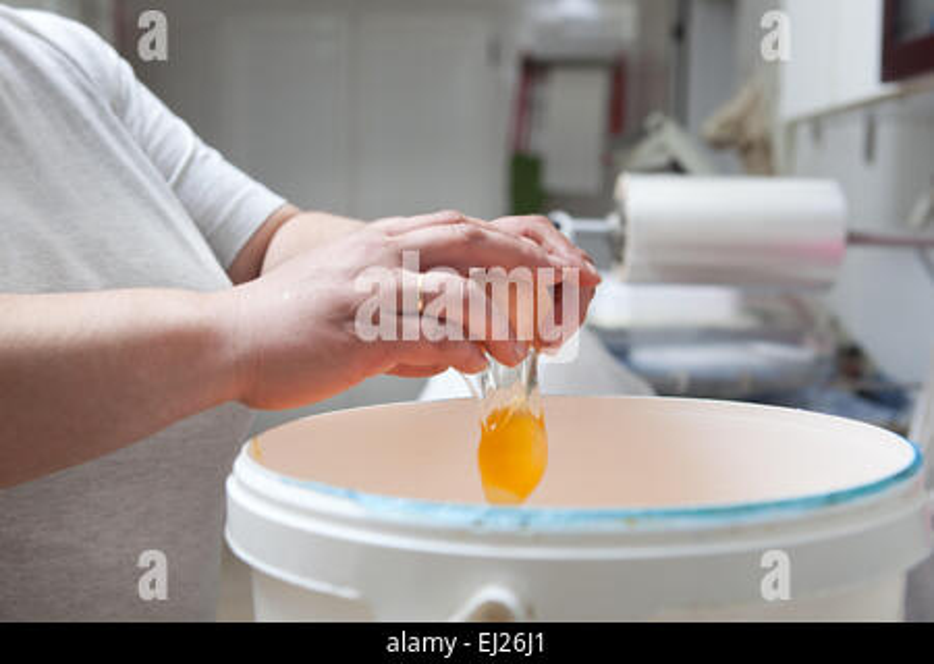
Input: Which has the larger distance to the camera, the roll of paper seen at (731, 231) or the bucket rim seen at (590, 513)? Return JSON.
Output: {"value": "roll of paper"}
